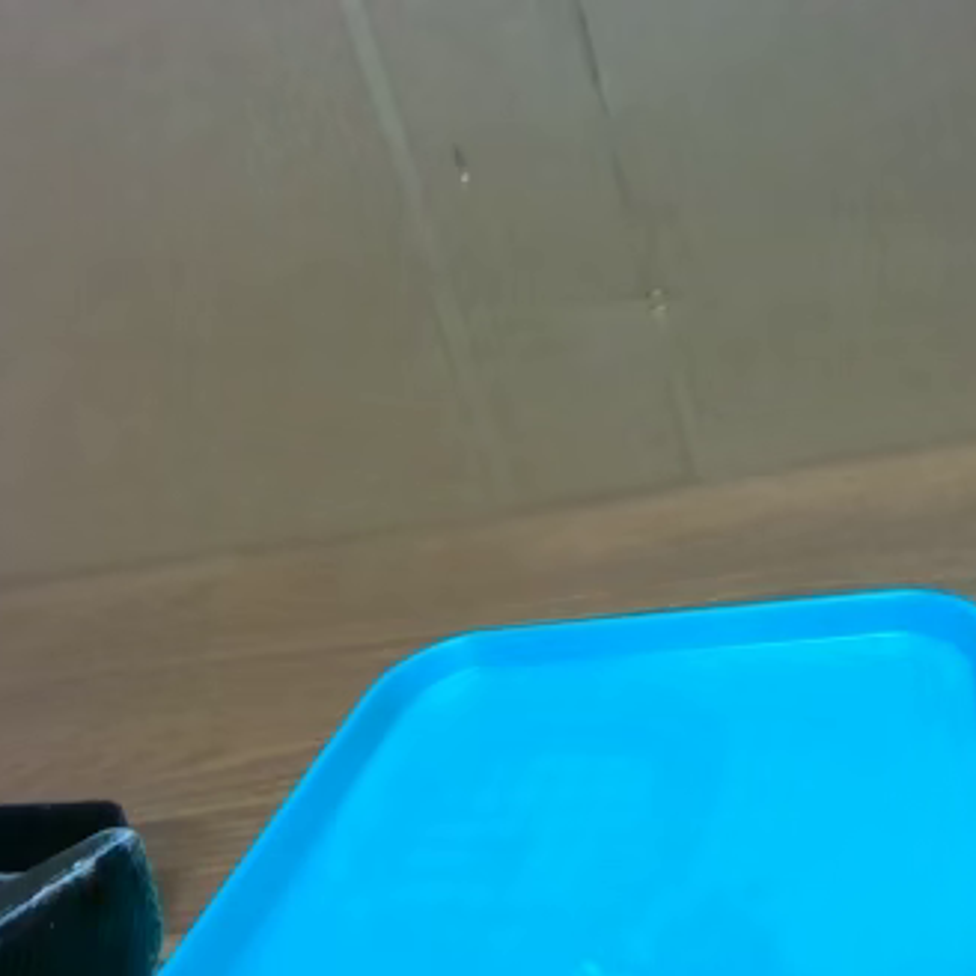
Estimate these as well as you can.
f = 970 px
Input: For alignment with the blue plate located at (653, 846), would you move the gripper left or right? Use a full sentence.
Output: With respect to the fingers, the blue plate located at (653, 846) is located on the right.
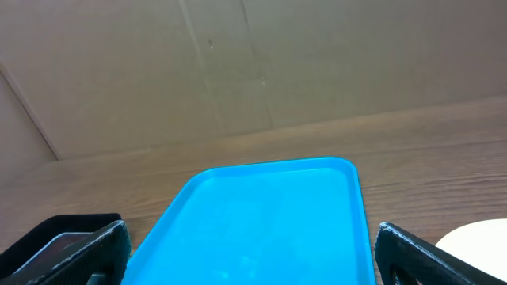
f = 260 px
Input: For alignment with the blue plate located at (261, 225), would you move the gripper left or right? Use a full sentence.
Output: With respect to the fingers, the blue plate located at (261, 225) is located on the right.
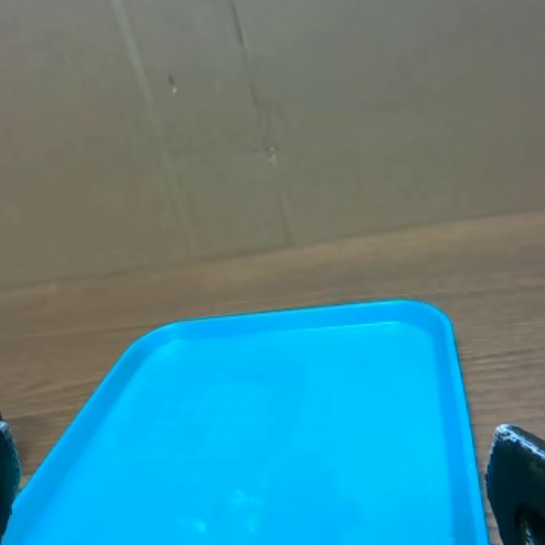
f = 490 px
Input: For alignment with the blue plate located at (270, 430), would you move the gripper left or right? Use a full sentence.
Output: With respect to the fingers, the blue plate located at (270, 430) is located on the right.
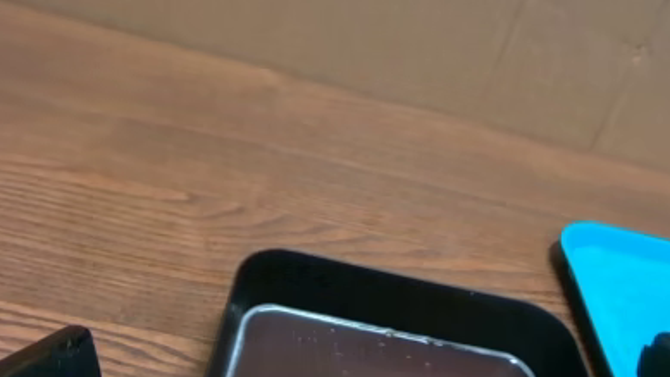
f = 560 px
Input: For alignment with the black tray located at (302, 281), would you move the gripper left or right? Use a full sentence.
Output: With respect to the fingers, the black tray located at (302, 281) is located on the left.
